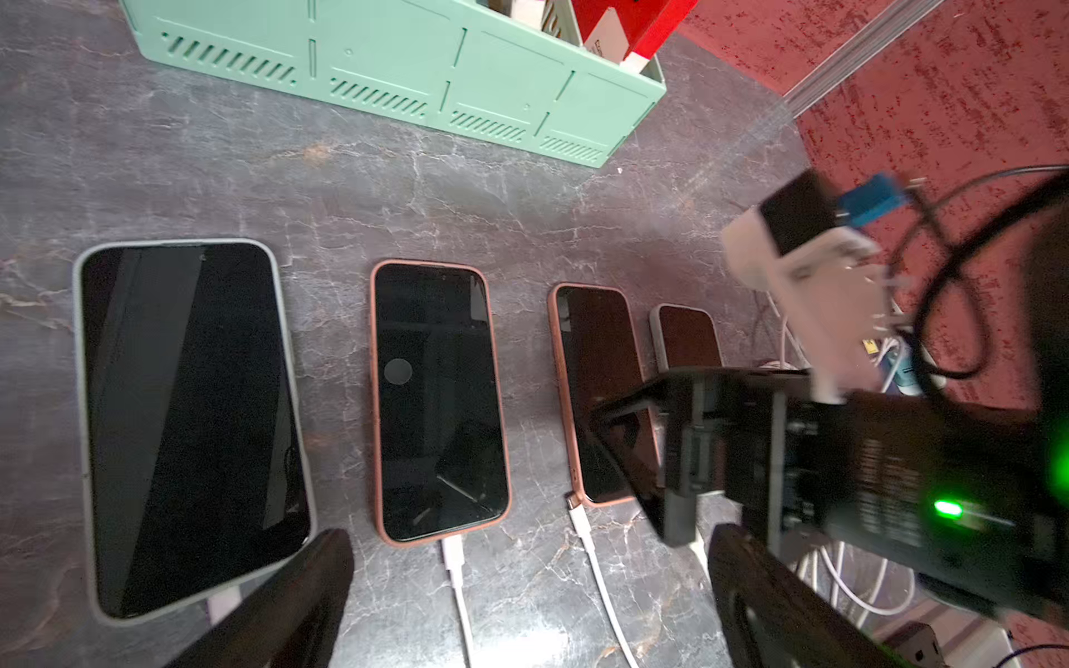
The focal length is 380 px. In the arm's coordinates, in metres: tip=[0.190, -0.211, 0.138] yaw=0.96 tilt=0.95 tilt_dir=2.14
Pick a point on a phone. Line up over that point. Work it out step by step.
Phone: pixel (195, 465)
Spot straight below the gripper: (419, 516)
Error right in the picture ~ -0.098 m
Error up in the picture ~ 0.022 m
Picture right, in the arm's axes = (cos(yaw), sin(yaw)) = (cos(0.96), sin(0.96)) = (0.574, 0.819)
Picture up, in the arm's axes = (-sin(yaw), cos(yaw)) = (-0.819, 0.574)
Move = error right * picture right + error up * picture up = -0.098 * (0.574, 0.819) + 0.022 * (-0.819, 0.574) = (-0.074, -0.068) m
New position = tip + move = (0.190, -0.211) + (-0.074, -0.068) = (0.116, -0.279) m
Distance to move = sqrt((-0.074)**2 + (-0.068)**2) = 0.100 m
Lined up before moving (within 0.02 m)? 0.100 >= 0.02, so no
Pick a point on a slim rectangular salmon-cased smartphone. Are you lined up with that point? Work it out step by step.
Slim rectangular salmon-cased smartphone: pixel (596, 346)
Spot straight below the gripper: (419, 516)
Error right in the picture ~ 0.121 m
Error up in the picture ~ 0.108 m
Picture right, in the arm's axes = (cos(yaw), sin(yaw)) = (cos(0.96), sin(0.96)) = (0.574, 0.819)
Picture up, in the arm's axes = (-sin(yaw), cos(yaw)) = (-0.819, 0.574)
Move = error right * picture right + error up * picture up = 0.121 * (0.574, 0.819) + 0.108 * (-0.819, 0.574) = (-0.019, 0.161) m
New position = tip + move = (0.190, -0.211) + (-0.019, 0.161) = (0.171, -0.050) m
Distance to move = sqrt((-0.019)**2 + 0.161**2) = 0.162 m
Lined up (within 0.02 m)? 0.162 >= 0.02, so no
